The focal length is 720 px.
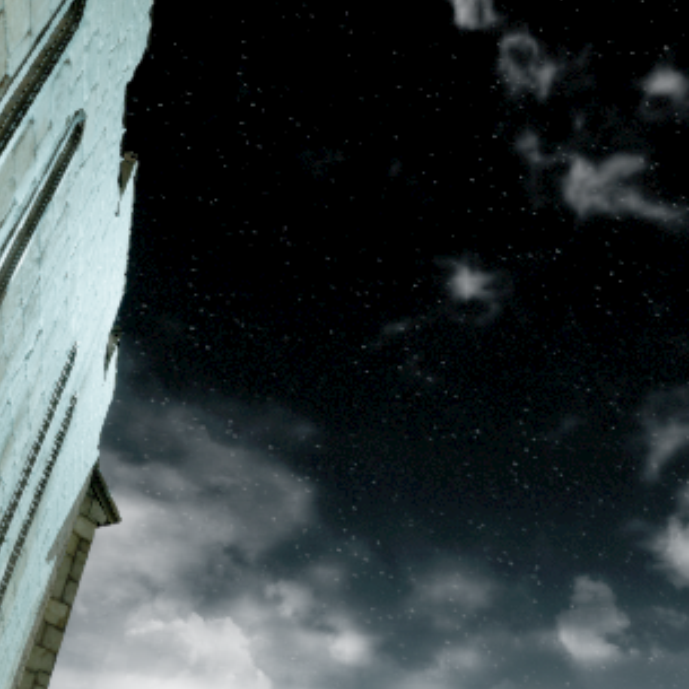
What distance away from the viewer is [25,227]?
5095 mm

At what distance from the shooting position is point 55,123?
5131 mm

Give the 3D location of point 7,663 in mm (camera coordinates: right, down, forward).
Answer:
(-3950, 3787, 8307)

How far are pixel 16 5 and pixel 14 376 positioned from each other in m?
2.68

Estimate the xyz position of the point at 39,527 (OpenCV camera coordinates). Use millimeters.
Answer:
(-3464, 2142, 8203)

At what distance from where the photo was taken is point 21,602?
8.23m

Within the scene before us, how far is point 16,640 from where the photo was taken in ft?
28.0

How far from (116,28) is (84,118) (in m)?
0.92

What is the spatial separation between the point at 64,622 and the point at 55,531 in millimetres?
2054

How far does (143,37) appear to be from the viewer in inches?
293

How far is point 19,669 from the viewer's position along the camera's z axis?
9.28 m

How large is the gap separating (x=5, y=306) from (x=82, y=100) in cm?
173

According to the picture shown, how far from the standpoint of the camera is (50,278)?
600 centimetres

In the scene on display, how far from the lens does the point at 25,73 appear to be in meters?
4.25

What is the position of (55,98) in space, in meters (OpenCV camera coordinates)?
(-1.86, -1.53, 4.99)

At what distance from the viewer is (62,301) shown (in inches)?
260

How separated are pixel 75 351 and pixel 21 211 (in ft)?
10.7
